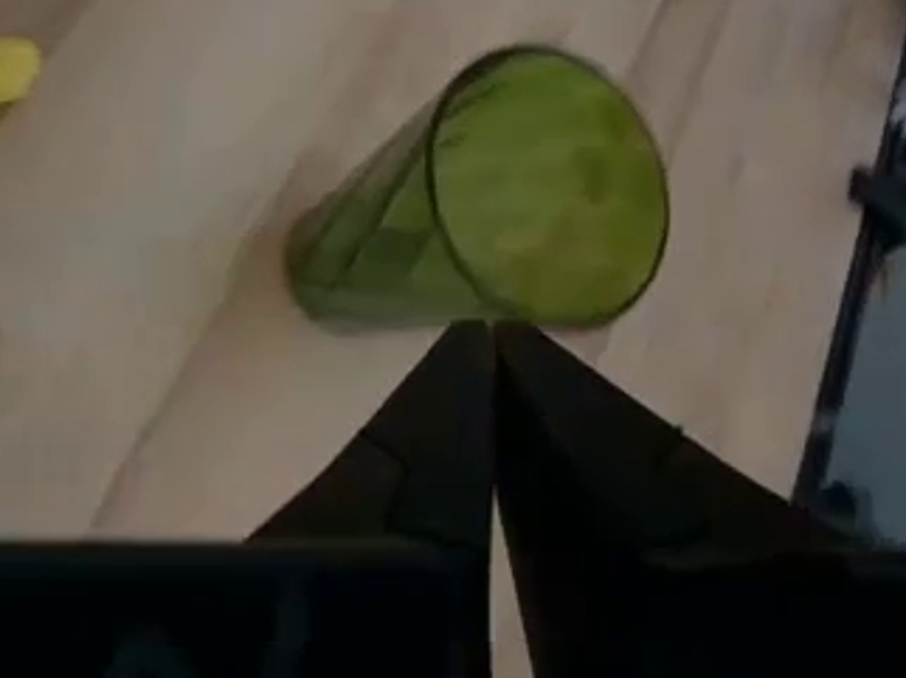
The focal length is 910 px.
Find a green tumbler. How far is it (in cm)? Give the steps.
Pixel: (547, 184)
Edge pixels: (341, 185), (665, 185)
Span in the image = 665 − 341 = 324 px
Real span ≈ 11.5 cm
Depth = focal length × real span ÷ span in the image = 910 × 11.5 ÷ 324 = 32.3 cm
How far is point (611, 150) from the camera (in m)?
0.308
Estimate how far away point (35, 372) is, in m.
0.345
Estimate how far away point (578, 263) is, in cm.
30.9
